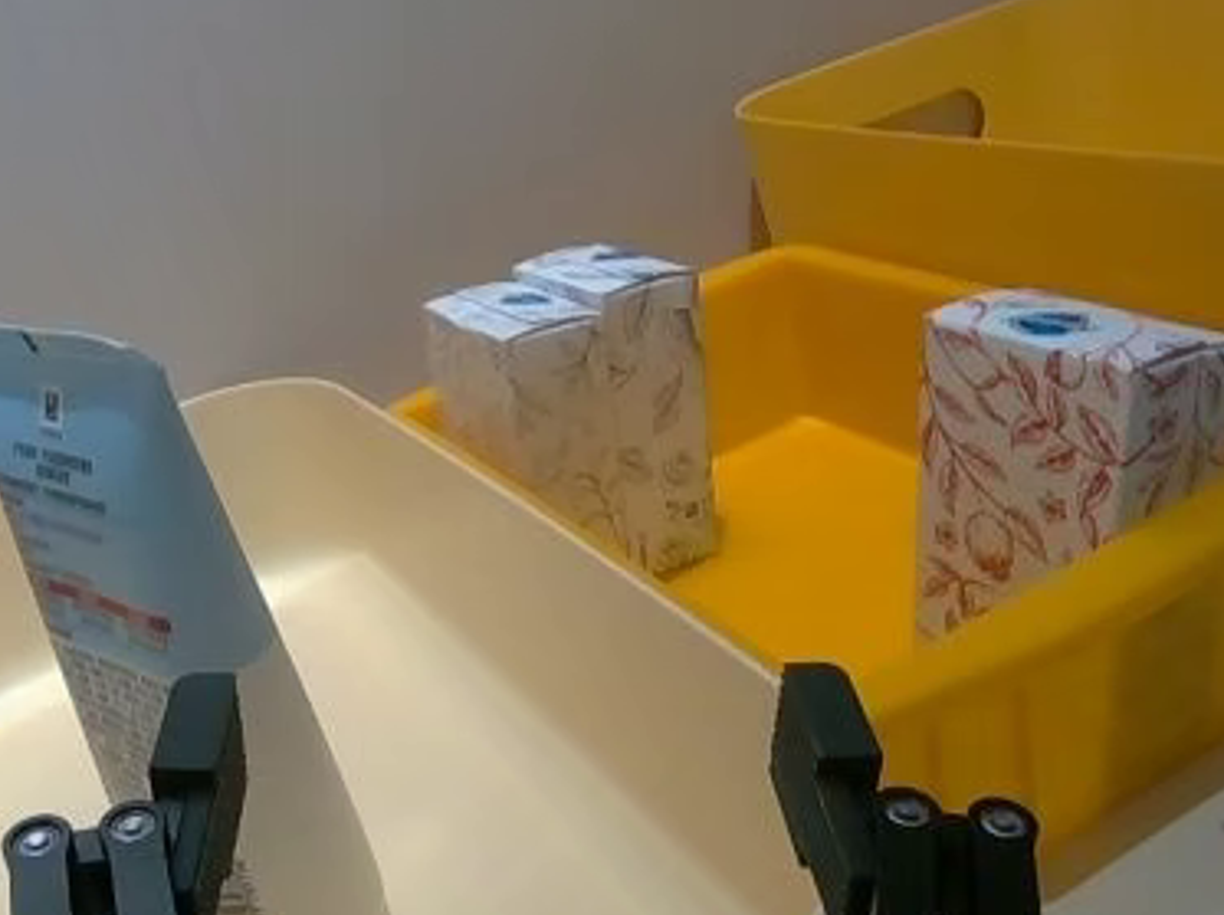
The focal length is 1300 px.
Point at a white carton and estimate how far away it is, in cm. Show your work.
Pixel: (1077, 418)
Edge pixels: (922, 462), (1221, 468)
Size in pixels = √((1221 − 922)² + (468 − 462)²) = 299 px
True size ≈ 6.6 cm
Depth = focal length × true size / size in pixels = 1300 × 6.6 / 299 = 28.7 cm
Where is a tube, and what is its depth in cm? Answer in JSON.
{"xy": [129, 549], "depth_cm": 22.8}
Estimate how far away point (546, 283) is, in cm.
41.1
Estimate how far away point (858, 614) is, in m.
0.391
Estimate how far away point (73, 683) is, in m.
0.264
